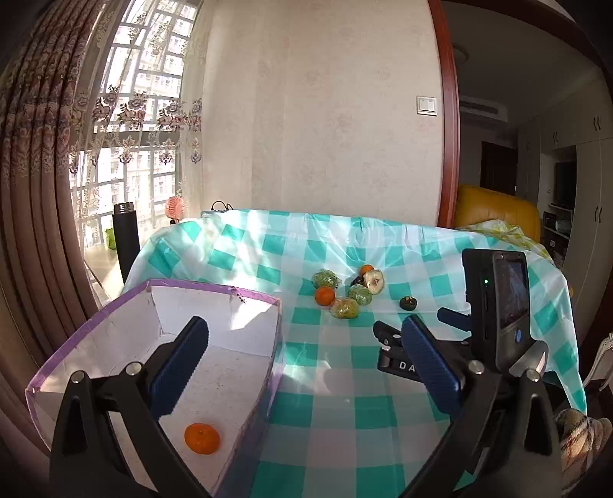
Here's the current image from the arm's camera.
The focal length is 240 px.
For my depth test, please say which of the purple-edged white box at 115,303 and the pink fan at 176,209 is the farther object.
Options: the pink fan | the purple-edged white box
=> the pink fan
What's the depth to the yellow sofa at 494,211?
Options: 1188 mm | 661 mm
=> 1188 mm
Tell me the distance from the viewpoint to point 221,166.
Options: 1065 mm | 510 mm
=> 1065 mm
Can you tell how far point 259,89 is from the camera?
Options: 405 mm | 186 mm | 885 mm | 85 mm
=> 885 mm
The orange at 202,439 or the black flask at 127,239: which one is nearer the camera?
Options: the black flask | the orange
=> the orange
